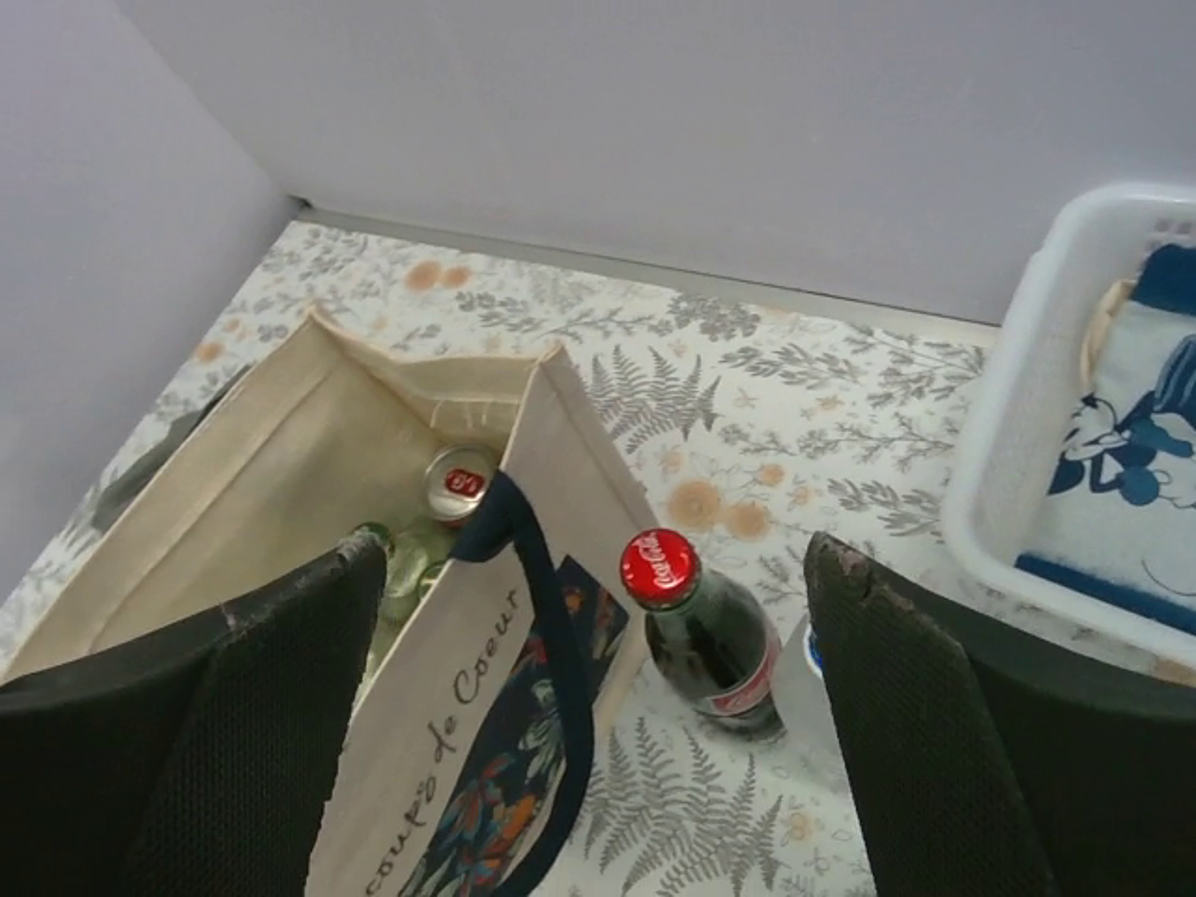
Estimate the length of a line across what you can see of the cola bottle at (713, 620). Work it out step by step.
Actual size ~ 5.1 cm
Edges: (661, 672), (745, 589)
Size in the image = sqrt((745 - 661)**2 + (672 - 589)**2) = 118 px
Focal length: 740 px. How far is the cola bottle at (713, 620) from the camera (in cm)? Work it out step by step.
Distance = focal length * actual size / size in the image = 740 * 5.1 / 118 = 32.0 cm
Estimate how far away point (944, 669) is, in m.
0.09
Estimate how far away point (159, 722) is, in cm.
7.4
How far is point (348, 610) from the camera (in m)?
0.13
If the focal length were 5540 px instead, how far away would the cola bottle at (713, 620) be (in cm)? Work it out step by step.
Distance = focal length * actual size / size in the image = 5540 * 5.1 / 118 = 239.4 cm
